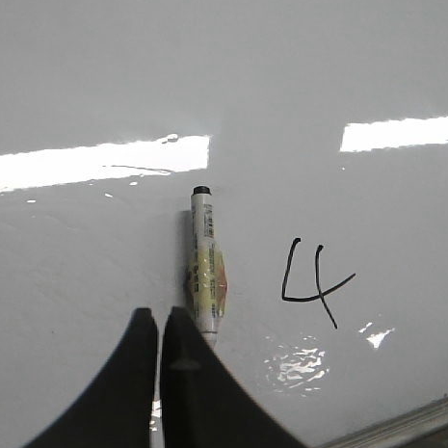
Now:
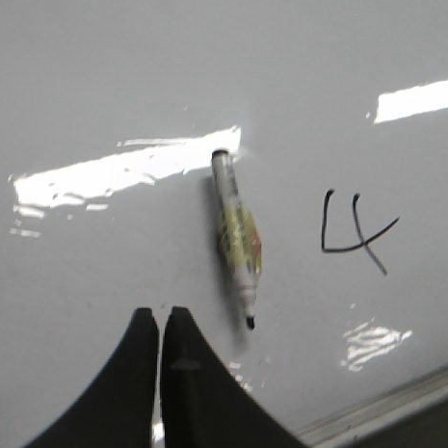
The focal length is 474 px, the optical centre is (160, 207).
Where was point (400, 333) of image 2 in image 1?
[341, 389]
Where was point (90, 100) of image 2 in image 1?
[79, 118]
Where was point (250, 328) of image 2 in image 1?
hidden
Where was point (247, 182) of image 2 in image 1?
[221, 222]
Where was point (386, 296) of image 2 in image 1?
[334, 349]
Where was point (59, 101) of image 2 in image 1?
[47, 114]
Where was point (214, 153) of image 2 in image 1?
[195, 190]
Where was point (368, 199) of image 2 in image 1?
[330, 252]
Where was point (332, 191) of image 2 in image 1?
[299, 239]
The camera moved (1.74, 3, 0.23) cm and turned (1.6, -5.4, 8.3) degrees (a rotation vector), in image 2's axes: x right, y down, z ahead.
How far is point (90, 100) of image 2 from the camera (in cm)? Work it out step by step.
Same point in image 1: (79, 118)
Lens distortion: small
With the camera's turn undone = (79, 118) rotated by (-1.6, 5.4, -8.3) degrees = (114, 142)
Disparity in y = 142 - 100 = 42 px
Pixels from centre = 142 - 207 = -65 px
Depth = (focal length · move down - pixels from centre · move ahead) / disparity = (474 · 3 - (-65) · 0.23) / 42 = (1422 - (-14.95)) / 42 = 1436.95 / 42 = 34.2 cm
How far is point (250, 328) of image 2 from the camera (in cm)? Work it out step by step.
Same point in image 1: hidden, so can't triangulate
Depth ≈ 28.4 cm
